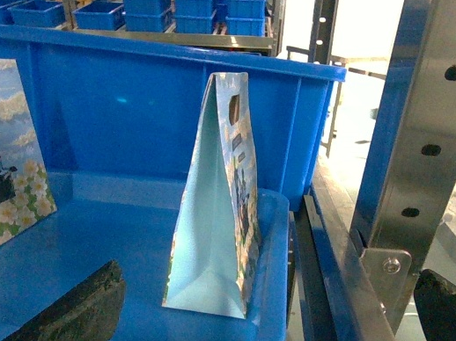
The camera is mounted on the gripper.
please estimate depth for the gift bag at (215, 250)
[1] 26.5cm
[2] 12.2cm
1
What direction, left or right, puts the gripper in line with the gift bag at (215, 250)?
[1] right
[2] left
2
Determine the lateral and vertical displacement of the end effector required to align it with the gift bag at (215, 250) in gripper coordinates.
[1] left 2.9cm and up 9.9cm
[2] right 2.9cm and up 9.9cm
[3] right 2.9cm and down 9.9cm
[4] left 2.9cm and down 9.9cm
4
